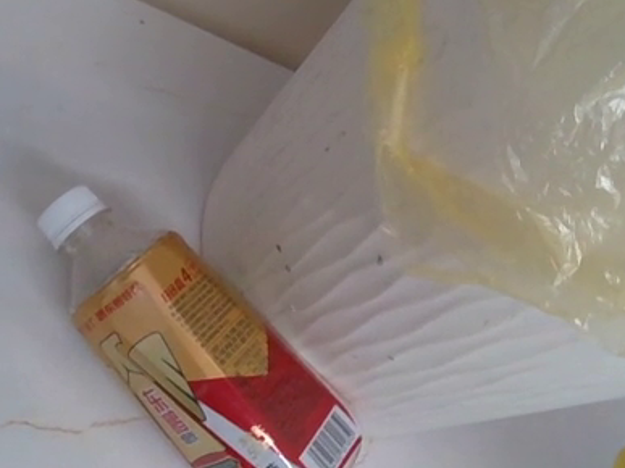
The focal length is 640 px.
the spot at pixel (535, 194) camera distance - 17.6 centimeters.
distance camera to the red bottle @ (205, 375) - 26.9 centimeters.
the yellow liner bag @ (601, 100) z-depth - 16.2 centimeters.
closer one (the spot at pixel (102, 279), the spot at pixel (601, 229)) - The spot at pixel (601, 229).
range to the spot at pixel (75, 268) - 29.0 centimeters.
